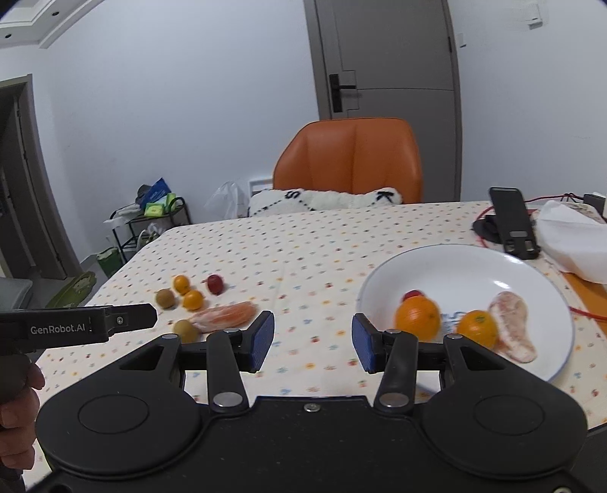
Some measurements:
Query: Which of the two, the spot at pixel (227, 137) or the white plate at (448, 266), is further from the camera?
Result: The spot at pixel (227, 137)
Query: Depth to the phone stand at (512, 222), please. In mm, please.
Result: 336mm
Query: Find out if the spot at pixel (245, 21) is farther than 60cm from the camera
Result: Yes
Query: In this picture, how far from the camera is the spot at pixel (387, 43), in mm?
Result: 1286mm
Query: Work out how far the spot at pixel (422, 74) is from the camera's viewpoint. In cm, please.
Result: 135.7cm
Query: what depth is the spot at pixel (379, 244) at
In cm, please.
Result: 40.7cm
